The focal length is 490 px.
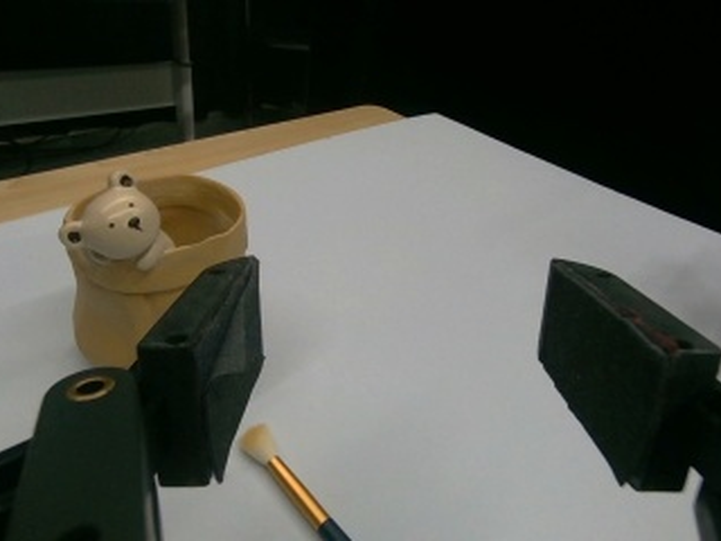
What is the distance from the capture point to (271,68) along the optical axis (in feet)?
7.415

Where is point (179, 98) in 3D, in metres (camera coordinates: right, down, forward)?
(-0.653, -0.621, 1.737)

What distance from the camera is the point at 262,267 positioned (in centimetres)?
32.6

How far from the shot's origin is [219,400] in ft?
0.250

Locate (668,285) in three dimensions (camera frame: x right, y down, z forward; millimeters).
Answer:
(243, 12, 387)

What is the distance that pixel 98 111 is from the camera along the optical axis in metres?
1.611

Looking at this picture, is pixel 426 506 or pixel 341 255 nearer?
pixel 426 506

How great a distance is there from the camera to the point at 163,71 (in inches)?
65.94

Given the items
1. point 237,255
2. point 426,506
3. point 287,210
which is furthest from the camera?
point 287,210

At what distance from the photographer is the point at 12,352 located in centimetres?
23.9

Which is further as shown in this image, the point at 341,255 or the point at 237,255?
the point at 341,255

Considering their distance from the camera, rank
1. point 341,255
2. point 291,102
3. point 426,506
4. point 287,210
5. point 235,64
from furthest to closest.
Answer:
point 291,102 > point 235,64 > point 287,210 > point 341,255 > point 426,506

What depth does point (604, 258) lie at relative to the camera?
40.5 cm

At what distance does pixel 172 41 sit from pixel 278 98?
0.841 meters

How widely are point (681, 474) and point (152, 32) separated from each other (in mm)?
1960

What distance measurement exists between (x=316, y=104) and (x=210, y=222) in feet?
5.000

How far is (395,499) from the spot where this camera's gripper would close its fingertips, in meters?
0.133

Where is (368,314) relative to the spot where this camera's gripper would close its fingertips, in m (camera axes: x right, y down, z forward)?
(-0.004, 0.021, 0.192)

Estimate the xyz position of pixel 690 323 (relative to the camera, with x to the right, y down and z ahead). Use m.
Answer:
(0.235, 0.038, 0.349)

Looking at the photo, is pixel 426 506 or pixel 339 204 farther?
pixel 339 204

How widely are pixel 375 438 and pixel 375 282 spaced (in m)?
0.123

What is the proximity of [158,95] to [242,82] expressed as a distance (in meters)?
0.675

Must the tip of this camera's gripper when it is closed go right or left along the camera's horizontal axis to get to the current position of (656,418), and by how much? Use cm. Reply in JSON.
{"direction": "right", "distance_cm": 3.3}

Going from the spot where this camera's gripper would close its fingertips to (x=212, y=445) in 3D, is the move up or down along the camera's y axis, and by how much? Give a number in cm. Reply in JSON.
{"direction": "down", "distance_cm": 2.0}

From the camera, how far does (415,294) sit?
1.076 ft

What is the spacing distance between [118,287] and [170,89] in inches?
69.59

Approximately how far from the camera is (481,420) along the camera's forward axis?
0.824 feet
